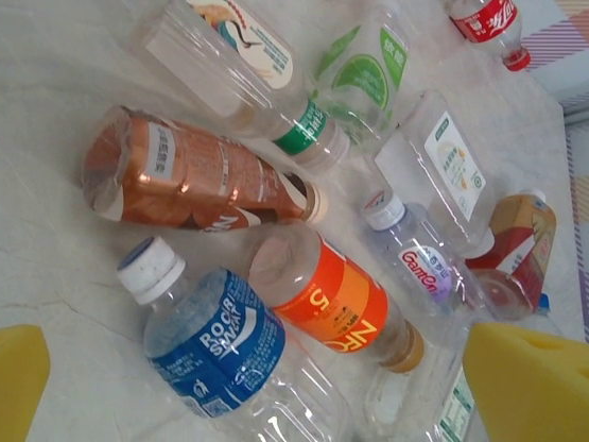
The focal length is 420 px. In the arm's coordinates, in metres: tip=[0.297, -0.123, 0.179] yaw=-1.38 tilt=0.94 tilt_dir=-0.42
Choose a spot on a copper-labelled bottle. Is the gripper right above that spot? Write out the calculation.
Copper-labelled bottle: at (195, 171)
Going straight down, the gripper lands at: (65, 322)
Offset right in the image ≈ 0.037 m
Offset up in the image ≈ 0.072 m
Image right, in the arm's axes = (cos(yaw), sin(yaw)) = (cos(-1.38), sin(-1.38)) = (0.190, -0.982)
Image up, in the arm's axes = (-sin(yaw), cos(yaw)) = (0.982, 0.190)
Move = offset right * image right + offset up * image up = 0.037 * (0.190, -0.982) + 0.072 * (0.982, 0.190) = (0.078, -0.023) m
Goal = tip + move = (0.297, -0.123) + (0.078, -0.023) = (0.375, -0.146) m
Length of the move = sqrt(0.078^2 + (-0.023)^2) = 0.081 m
Lined up (within 0.02 m)? 0.081 >= 0.02, so no
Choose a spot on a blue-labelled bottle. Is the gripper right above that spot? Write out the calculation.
Blue-labelled bottle: at (215, 341)
Going straight down, the gripper lands at: (65, 322)
Offset right in the image ≈ 0.053 m
Offset up in the image ≈ -0.008 m
Image right, in the arm's axes = (cos(yaw), sin(yaw)) = (cos(-1.38), sin(-1.38)) = (0.190, -0.982)
Image up, in the arm's axes = (-sin(yaw), cos(yaw)) = (0.982, 0.190)
Move = offset right * image right + offset up * image up = 0.053 * (0.190, -0.982) + (-0.008) * (0.982, 0.190) = (0.002, -0.054) m
Goal = tip + move = (0.297, -0.123) + (0.002, -0.054) = (0.299, -0.177) m
Length of the move = sqrt(0.002^2 + (-0.054)^2) = 0.054 m
Lined up (within 0.02 m)? 0.054 >= 0.02, so no
